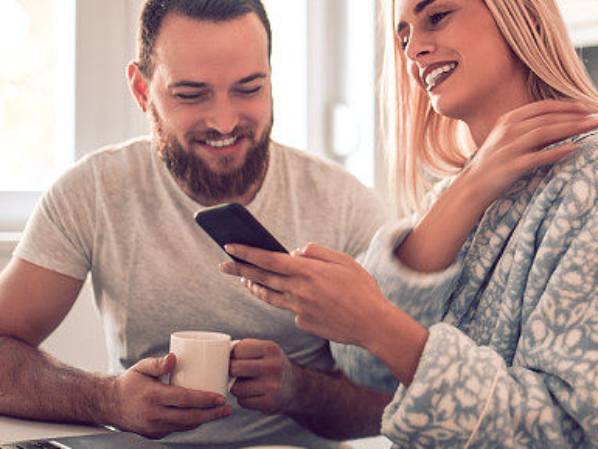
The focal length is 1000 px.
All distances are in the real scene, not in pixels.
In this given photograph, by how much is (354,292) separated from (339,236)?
0.66 m

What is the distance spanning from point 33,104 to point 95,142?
20cm

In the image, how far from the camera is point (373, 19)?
3136 millimetres

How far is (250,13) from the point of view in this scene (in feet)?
5.12

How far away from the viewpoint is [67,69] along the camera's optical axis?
9.43 feet

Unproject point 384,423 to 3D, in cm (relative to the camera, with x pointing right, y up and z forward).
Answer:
(8, -18, 94)

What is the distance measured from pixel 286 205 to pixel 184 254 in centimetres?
18

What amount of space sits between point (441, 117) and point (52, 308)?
0.65 metres

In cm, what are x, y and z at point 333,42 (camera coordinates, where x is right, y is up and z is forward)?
(11, 61, 333)

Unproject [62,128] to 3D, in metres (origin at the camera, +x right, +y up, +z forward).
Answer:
(-0.67, 0.28, 2.88)

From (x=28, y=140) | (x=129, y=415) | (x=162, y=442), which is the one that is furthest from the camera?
(x=28, y=140)

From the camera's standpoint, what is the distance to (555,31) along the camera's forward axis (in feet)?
4.13

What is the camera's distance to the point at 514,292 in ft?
3.53

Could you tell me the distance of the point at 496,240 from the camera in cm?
115

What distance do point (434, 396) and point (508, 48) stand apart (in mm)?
550

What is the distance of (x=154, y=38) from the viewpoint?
62.4 inches

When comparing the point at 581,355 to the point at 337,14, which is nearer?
the point at 581,355

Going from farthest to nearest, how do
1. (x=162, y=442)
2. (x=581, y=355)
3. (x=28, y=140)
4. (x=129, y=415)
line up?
1. (x=28, y=140)
2. (x=162, y=442)
3. (x=129, y=415)
4. (x=581, y=355)

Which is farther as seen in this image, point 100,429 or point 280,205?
point 280,205

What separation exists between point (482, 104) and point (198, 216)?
0.48 meters

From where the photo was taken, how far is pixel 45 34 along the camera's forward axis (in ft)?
9.45

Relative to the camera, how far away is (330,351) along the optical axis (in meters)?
1.57
